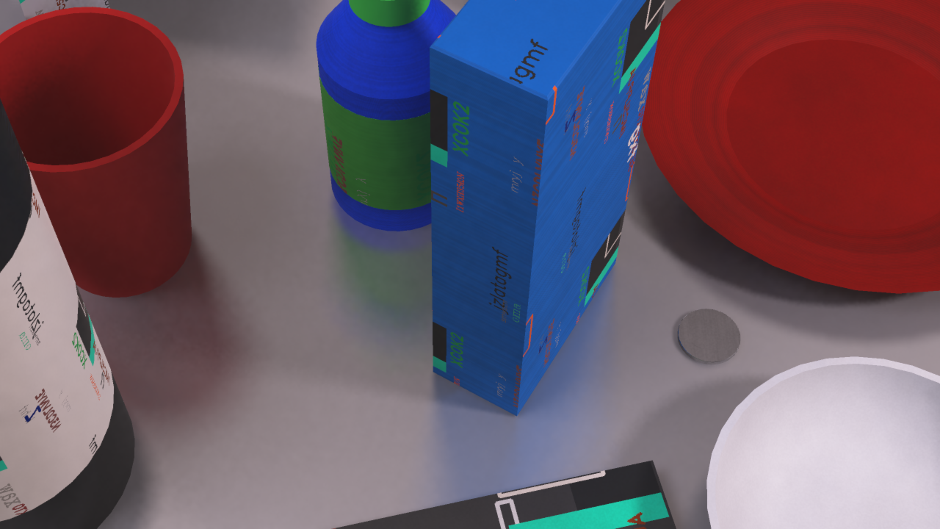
depth to the box at pixel (529,177): 399 millimetres.
depth to the spot at (22,198): 373 millimetres.
depth to the coin at pixel (709,336): 540 millimetres.
depth to the cup at pixel (94,112): 539 millimetres.
depth to the spot at (521,335): 472 millimetres.
depth to the spot at (402,16): 484 millimetres.
sensor-to-spot at (635,490) distance: 493 millimetres.
